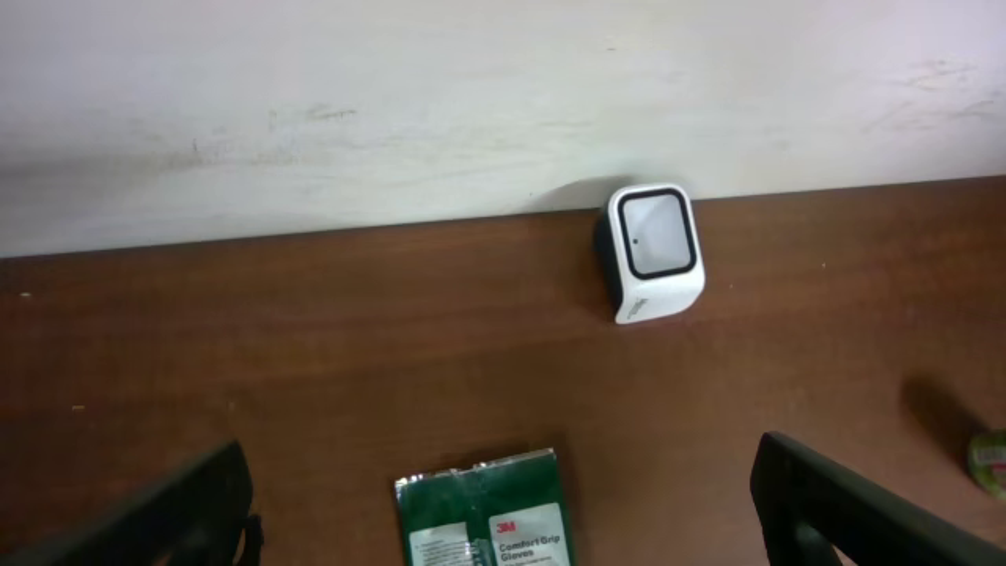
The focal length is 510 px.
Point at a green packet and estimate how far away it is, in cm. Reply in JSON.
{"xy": [480, 511], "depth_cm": 43.9}
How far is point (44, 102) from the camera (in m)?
0.335
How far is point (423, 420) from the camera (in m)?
0.476
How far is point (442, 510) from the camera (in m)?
0.441
